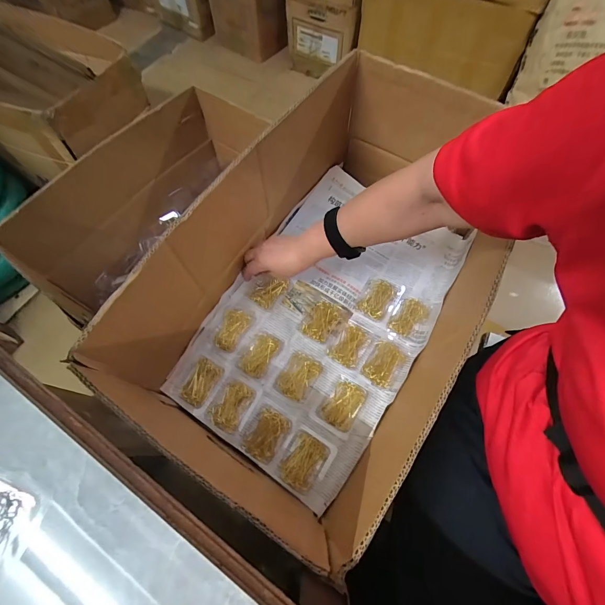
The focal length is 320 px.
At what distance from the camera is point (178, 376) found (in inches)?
21.09

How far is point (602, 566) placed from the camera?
0.799 feet

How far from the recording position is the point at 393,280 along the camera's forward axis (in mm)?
619

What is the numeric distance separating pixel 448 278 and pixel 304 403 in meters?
0.354

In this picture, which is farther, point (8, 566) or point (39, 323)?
point (39, 323)

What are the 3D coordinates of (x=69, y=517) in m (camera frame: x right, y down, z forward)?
(-0.148, 0.137, 0.206)

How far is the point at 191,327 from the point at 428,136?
0.518m

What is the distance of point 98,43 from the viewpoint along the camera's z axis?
3.402ft

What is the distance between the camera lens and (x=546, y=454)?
0.941 feet

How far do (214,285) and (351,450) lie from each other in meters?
0.337

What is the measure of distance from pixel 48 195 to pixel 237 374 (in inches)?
24.00

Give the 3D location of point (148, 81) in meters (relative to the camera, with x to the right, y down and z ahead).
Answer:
(-0.865, -1.238, 1.819)

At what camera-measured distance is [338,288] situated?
60.8 centimetres

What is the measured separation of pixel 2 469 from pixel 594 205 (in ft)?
1.325

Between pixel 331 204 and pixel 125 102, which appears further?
pixel 125 102

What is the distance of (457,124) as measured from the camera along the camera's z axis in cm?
51.9

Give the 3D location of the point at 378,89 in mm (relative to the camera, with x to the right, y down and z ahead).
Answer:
(125, -353, 538)

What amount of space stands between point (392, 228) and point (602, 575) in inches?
13.58

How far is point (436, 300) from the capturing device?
0.594 metres

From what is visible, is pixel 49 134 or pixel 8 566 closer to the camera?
pixel 8 566

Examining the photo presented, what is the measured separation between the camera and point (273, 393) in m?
0.527

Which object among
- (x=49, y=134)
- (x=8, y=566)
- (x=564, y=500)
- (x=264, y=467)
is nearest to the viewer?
(x=8, y=566)

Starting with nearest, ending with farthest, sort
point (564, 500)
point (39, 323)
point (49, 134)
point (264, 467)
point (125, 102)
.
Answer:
point (564, 500) < point (264, 467) < point (49, 134) < point (125, 102) < point (39, 323)
